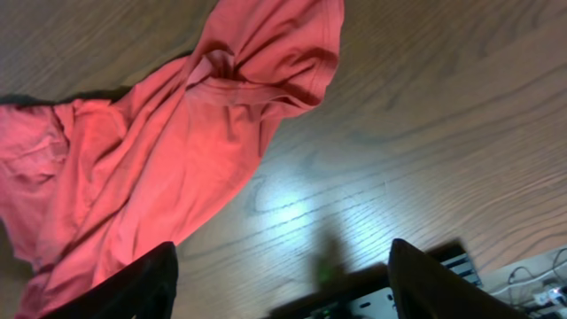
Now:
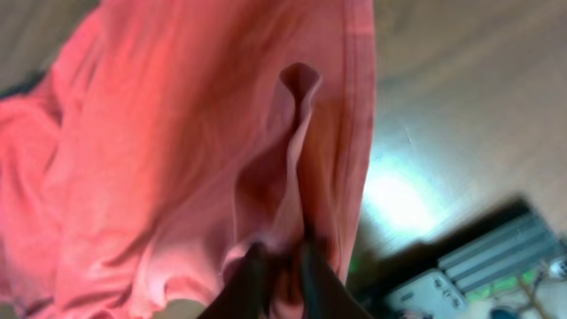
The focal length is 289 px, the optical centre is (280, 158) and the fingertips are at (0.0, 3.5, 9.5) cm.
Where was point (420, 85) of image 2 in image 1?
[397, 147]
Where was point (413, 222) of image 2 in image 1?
[379, 247]
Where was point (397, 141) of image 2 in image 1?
[375, 183]
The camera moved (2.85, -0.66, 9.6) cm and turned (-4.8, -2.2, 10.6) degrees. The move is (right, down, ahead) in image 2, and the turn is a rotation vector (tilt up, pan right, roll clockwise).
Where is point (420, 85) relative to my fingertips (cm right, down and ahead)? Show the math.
In image 1: (397, 147)
Lens distortion: small
With the camera's turn undone = (397, 147) rotated by (4.8, 2.2, -10.6) degrees = (405, 99)
Parallax in x = 405 − 420 = -15 px
Pixels from centre = 405 − 280 = 125 px
Depth = (focal length × move right − pixels from centre × move ahead) ÷ parallax = (289 × 2.85 − 125 × 9.6) ÷ (-15) = (823.65 − 1200) ÷ (-15) = -376.35 ÷ (-15) = 25.1 cm
Right of the camera = (x − centre x) × depth ÷ focal length = (420 − 280) × 25.1 ÷ 289 = 12.2 cm
Down from the camera = (y − centre y) × depth ÷ focal length = (85 − 158) × 25.1 ÷ 289 = -6.3 cm
Offset = (right, down, depth) − fingertips = (12.2, -6.3, 25.1) − (0.0, 3.5, 9.5) = (12.2, -9.8, 15.6) cm
If I closed now, would that point be between the fingertips? no
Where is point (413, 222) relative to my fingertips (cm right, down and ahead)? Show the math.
In image 1: (379, 247)
Lens distortion: small
With the camera's turn undone = (379, 247) rotated by (4.8, 2.2, -10.6) degrees = (402, 202)
Parallax in y = 202 − 222 = -20 px
Pixels from centre = 202 − 158 = 44 px
Depth = (focal length × move down − pixels from centre × move ahead) ÷ parallax = (289 × (-0.66) − 44 × 9.6) ÷ (-20) = (-190.74 − 422.4) ÷ (-20) = -613.14 ÷ (-20) = 30.7 cm
Right of the camera ≈ 14.2 cm
Down from the camera ≈ 6.9 cm
Offset = (right, down, depth) − fingertips = (14.2, 6.9, 30.7) − (0.0, 3.5, 9.5) = (14.2, 3.4, 21.2) cm
If I closed now, would that point be between the fingertips? no
